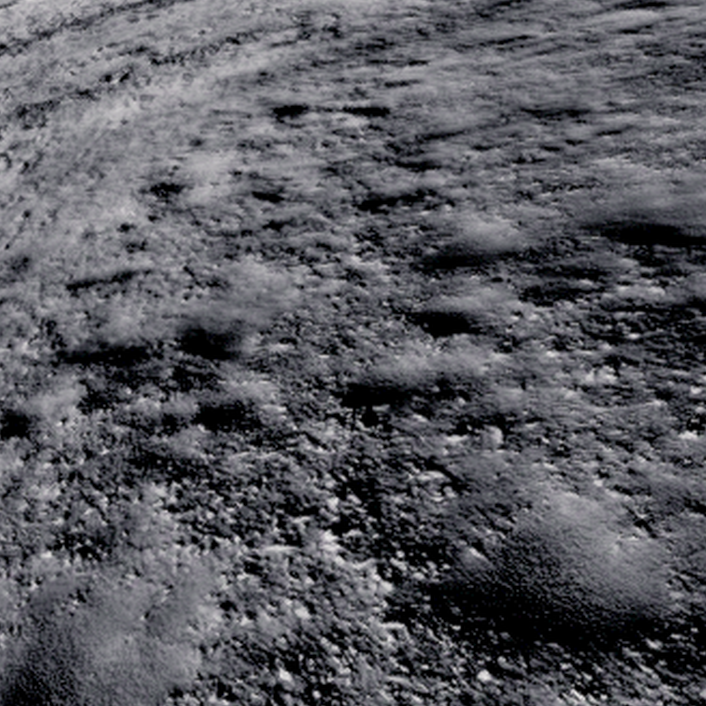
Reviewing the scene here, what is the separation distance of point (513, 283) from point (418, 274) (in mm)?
1036

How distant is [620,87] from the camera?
9586mm

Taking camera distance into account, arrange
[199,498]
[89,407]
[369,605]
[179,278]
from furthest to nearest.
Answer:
[179,278] → [89,407] → [199,498] → [369,605]

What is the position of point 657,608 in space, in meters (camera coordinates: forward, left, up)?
(2.98, -1.33, -1.13)

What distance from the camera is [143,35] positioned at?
2721cm

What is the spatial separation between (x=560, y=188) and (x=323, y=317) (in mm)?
2941

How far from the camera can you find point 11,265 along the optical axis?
1097cm

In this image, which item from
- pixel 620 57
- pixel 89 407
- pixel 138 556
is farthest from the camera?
pixel 620 57

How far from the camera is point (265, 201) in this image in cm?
993

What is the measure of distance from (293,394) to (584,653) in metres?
3.08

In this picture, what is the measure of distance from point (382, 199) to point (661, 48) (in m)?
4.94

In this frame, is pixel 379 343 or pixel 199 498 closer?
pixel 199 498

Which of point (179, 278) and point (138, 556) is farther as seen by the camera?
point (179, 278)

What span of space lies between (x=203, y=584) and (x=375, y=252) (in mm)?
4427

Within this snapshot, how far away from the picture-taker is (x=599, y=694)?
2713mm

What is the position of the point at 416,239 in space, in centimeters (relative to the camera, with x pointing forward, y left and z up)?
(742, -65, 115)

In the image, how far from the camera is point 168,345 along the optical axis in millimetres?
6969

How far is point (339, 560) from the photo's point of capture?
12.3ft

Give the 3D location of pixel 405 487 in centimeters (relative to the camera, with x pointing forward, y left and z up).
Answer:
(411, -31, -83)

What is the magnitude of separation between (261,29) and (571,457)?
2015 centimetres

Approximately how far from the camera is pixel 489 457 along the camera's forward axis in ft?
13.6

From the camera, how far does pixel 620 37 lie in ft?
36.9

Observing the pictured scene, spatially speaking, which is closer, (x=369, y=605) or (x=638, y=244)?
(x=369, y=605)
